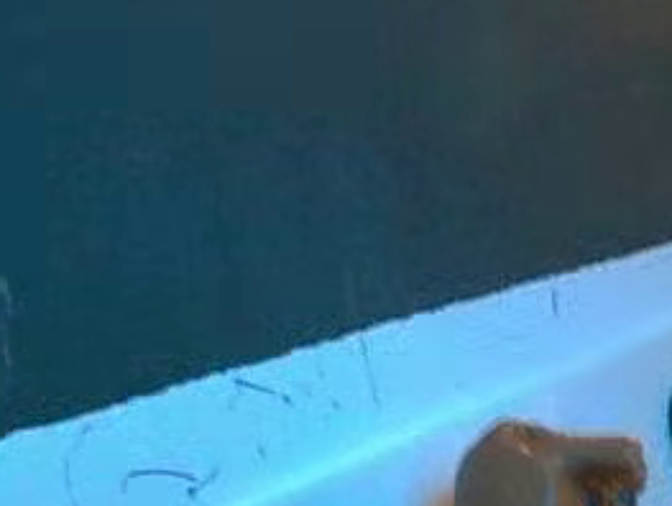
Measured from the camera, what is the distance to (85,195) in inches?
4.46

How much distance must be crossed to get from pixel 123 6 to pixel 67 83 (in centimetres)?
1.4

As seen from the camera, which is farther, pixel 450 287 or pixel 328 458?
pixel 450 287

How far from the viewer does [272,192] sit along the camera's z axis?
5.15 inches

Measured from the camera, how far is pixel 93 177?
11.5cm

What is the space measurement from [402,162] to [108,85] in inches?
1.79

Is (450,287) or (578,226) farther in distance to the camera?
(578,226)

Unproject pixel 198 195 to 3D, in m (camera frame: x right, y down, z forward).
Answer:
(-0.016, -0.006, 0.123)

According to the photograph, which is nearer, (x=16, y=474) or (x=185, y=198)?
(x=16, y=474)

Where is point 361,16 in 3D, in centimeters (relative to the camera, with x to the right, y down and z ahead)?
(0.4, -3.3, 15.3)

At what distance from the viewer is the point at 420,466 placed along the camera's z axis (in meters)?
0.13

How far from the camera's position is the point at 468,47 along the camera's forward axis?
0.551 feet

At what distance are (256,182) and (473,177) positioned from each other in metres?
0.04

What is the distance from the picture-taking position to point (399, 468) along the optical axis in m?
0.13

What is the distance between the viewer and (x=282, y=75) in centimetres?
13.8

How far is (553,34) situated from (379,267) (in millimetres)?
70

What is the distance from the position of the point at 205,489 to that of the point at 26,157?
0.04 m

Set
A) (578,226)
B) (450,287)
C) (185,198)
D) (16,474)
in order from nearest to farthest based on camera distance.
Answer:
1. (16,474)
2. (185,198)
3. (450,287)
4. (578,226)

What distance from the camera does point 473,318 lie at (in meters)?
0.15

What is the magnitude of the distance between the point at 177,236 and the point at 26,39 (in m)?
0.03

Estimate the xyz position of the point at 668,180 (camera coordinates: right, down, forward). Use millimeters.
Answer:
(64, -14, 201)

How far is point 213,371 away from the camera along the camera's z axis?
116mm

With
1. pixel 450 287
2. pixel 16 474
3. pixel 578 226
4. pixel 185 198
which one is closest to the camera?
pixel 16 474
